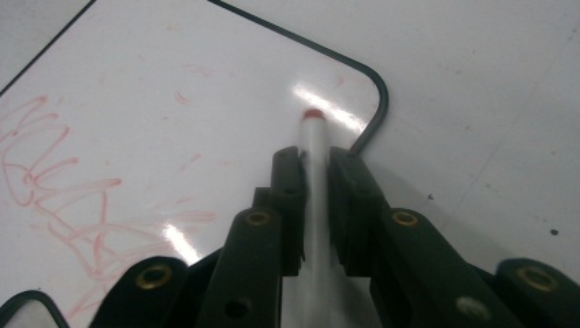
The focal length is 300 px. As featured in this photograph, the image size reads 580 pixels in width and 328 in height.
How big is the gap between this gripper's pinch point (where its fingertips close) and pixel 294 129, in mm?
26

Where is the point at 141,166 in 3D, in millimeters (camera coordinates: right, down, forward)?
(-69, 1, 138)

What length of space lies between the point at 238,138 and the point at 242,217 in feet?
0.216

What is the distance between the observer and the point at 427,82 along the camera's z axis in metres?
0.123

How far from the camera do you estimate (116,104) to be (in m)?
0.156

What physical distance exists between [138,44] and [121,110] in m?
0.043

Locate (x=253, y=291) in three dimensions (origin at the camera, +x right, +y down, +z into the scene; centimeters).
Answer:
(-0.6, 2.2, 5.1)

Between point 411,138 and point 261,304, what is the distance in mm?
91

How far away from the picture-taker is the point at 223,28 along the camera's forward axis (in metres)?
0.158

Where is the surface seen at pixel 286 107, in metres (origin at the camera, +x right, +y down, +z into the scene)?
(-0.001, -0.025, 0.131)

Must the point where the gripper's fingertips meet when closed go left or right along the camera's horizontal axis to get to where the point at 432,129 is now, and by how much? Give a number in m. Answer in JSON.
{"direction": "right", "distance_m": 0.047}

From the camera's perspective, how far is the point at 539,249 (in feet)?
0.308

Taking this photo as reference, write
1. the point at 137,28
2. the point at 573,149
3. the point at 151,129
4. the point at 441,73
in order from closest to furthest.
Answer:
1. the point at 573,149
2. the point at 441,73
3. the point at 151,129
4. the point at 137,28

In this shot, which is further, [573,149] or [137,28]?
[137,28]

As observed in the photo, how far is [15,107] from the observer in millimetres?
176

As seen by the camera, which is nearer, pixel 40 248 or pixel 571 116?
pixel 571 116

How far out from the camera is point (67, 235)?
0.134 metres

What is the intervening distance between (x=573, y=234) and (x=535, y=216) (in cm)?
1.1

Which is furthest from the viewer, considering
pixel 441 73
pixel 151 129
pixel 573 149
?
pixel 151 129

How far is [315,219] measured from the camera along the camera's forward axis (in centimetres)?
9.2

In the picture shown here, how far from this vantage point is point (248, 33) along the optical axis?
0.153 meters

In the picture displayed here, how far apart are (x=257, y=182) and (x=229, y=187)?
0.013 meters

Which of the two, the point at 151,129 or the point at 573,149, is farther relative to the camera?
the point at 151,129

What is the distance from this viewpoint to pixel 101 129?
152 mm

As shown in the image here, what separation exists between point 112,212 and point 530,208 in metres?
0.163

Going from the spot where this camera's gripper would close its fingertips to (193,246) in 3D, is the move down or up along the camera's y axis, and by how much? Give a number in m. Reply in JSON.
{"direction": "down", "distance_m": 0.026}

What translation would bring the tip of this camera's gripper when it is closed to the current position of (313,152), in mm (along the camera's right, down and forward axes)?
(-1, -10, -13)
